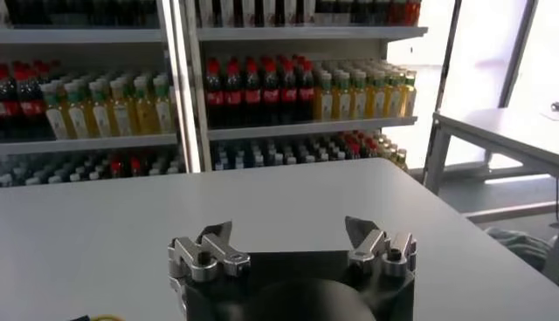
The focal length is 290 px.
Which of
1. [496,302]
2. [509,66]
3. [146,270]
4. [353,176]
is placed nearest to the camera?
[496,302]

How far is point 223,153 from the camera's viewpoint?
4.182 feet

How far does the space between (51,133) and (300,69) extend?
943 millimetres

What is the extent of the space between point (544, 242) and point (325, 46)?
1.20 m

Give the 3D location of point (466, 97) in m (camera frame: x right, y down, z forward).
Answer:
(1.248, -0.453, 1.949)

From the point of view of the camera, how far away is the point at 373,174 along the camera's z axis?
0.59m

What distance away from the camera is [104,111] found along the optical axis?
1.03 metres

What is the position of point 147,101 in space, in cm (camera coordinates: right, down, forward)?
(-49.3, -22.7, 104.6)

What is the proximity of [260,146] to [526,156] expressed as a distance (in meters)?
0.94

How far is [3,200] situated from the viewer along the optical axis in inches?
19.97

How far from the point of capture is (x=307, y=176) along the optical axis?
584mm

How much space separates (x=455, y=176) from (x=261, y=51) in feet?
6.01

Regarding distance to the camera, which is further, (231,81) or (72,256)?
(231,81)

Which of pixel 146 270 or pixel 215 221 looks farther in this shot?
pixel 215 221

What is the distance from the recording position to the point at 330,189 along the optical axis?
535mm

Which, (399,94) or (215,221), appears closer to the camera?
(215,221)

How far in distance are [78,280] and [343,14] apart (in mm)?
1122

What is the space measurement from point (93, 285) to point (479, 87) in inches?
91.64

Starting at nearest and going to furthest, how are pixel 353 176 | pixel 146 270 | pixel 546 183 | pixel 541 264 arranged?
pixel 146 270 < pixel 353 176 < pixel 541 264 < pixel 546 183

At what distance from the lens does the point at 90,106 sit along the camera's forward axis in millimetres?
1028

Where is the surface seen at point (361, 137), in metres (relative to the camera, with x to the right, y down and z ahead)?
(0.364, -0.124, 1.346)

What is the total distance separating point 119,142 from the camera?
3.441 ft

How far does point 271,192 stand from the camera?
1.735 feet
